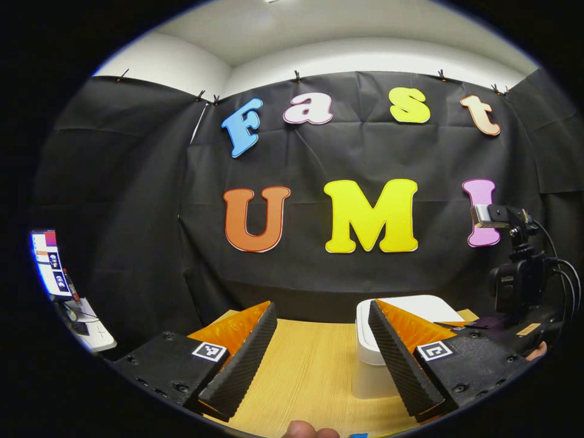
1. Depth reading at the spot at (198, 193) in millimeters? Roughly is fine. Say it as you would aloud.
Eight hundred millimetres
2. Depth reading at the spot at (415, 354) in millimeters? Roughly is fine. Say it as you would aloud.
Fifty-three millimetres
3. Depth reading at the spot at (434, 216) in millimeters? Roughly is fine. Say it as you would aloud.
Five hundred sixty-four millimetres
